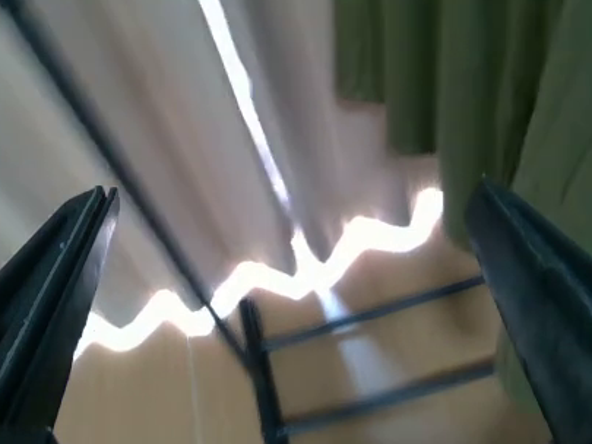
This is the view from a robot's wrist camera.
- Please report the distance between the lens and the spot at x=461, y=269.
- From the viewpoint of this photo, the spot at x=461, y=269 is 92.8 cm away.
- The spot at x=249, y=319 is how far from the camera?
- From the look of it, the spot at x=249, y=319 is 96.1 cm from the camera.
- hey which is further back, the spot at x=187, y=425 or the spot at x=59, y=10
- Checking the spot at x=187, y=425 against the spot at x=59, y=10, the farther from the camera turns out to be the spot at x=187, y=425.
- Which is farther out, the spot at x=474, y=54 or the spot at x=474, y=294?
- Comparing the spot at x=474, y=294 and the spot at x=474, y=54, the more distant object is the spot at x=474, y=294.
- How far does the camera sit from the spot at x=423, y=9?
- The spot at x=423, y=9 sits 42.4 cm from the camera.
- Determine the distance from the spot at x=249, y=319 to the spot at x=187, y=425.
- The spot at x=249, y=319 and the spot at x=187, y=425 are 22.9 cm apart.
